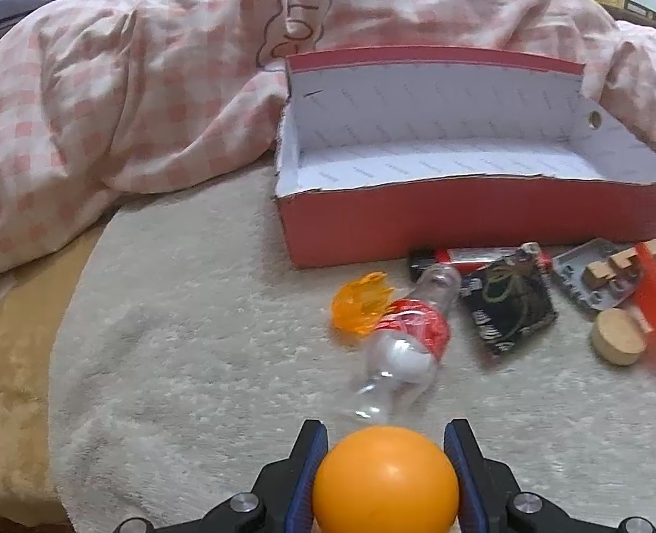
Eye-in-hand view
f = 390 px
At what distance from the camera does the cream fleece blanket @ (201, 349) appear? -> 176 mm.
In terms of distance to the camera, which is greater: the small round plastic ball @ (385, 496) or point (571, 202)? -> Point (571, 202).
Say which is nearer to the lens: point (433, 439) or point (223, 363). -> Point (433, 439).
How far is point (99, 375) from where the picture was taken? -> 169 mm.
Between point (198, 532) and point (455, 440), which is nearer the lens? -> Point (198, 532).
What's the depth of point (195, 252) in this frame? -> 236 mm.
